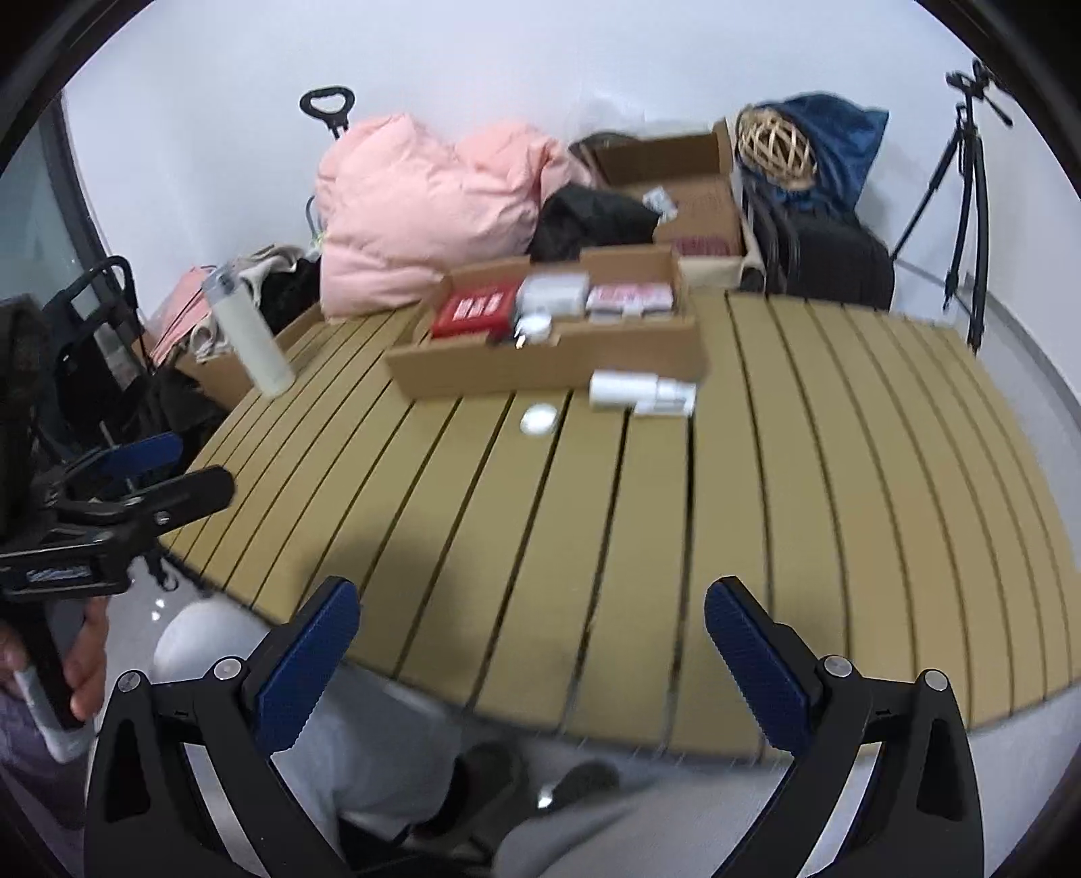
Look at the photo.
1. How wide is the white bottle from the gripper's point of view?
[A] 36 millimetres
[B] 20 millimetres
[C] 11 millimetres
A
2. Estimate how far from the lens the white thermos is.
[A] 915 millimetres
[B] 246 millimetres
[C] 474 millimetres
C
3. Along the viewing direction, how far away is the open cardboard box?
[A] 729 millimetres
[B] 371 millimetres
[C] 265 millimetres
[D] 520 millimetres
B
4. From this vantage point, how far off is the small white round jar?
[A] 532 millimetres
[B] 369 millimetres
B
